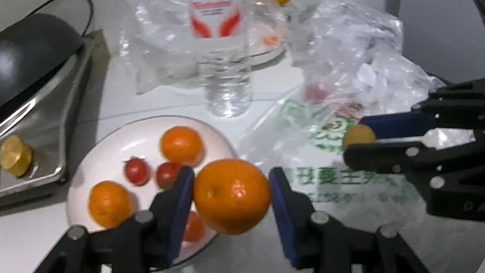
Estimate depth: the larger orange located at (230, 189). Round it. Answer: 0.10 metres
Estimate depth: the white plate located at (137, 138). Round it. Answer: 0.26 metres
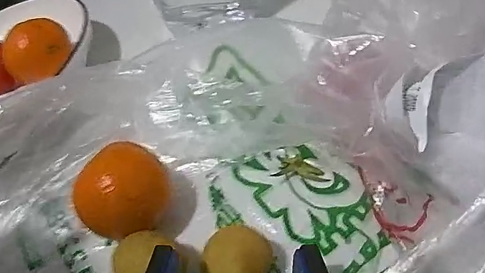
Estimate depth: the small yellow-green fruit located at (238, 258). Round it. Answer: 0.13 metres
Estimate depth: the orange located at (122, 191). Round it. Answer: 0.14 metres
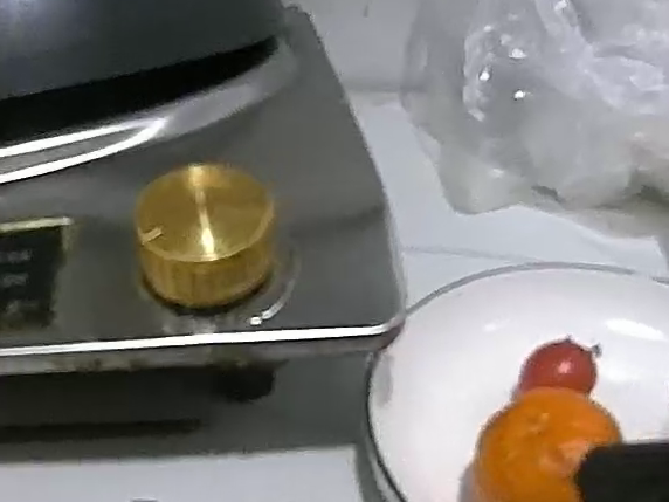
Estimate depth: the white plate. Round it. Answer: 0.26 metres
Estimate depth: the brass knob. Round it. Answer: 0.19 metres
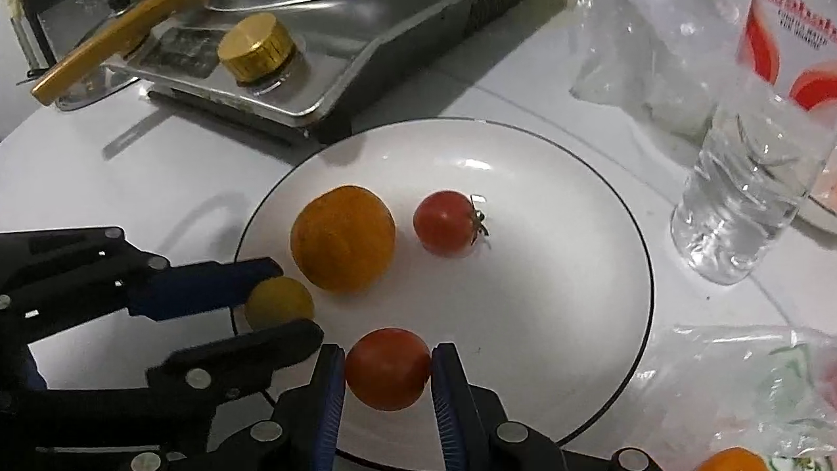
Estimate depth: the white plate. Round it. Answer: 0.16 metres
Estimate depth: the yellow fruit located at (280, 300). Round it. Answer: 0.14 metres
